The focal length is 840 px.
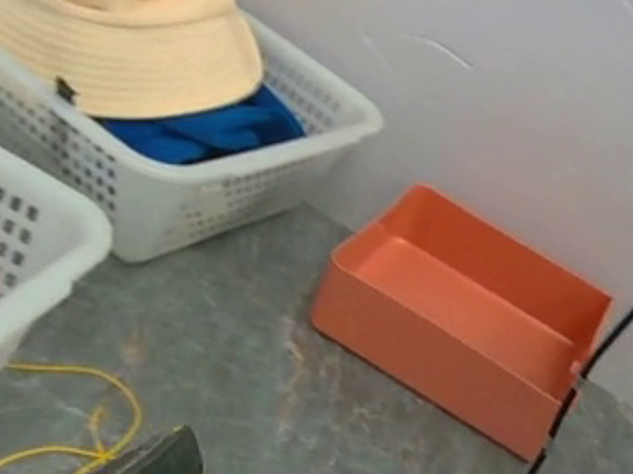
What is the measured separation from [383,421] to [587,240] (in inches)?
10.18

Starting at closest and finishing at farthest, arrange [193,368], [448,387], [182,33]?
[193,368] < [448,387] < [182,33]

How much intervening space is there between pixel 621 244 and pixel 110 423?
0.430 m

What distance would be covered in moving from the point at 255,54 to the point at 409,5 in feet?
0.430

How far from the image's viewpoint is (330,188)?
2.603 ft

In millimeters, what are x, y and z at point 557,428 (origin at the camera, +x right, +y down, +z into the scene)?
(181, 143, 603)

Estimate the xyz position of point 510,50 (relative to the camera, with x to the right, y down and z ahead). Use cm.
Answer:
(15.5, -14.9, 67.5)

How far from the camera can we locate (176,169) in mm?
523

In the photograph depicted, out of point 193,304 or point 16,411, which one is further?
point 193,304

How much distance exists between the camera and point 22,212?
46.9 centimetres

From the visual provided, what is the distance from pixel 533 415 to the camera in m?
0.550

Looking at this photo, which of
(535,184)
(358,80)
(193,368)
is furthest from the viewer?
(358,80)

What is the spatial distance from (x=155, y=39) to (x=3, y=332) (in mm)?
297

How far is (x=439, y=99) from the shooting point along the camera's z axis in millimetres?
717

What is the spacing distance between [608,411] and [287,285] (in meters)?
0.280

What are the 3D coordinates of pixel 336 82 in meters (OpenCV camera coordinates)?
(0.019, -0.127, 0.719)

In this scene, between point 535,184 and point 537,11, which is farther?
point 535,184

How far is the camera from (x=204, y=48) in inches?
25.10

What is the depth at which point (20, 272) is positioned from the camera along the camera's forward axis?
0.475m

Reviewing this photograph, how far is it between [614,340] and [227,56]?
1.297ft

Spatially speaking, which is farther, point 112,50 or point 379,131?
point 379,131

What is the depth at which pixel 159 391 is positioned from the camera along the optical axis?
1.690 feet

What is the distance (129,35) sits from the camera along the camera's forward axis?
1.990 ft
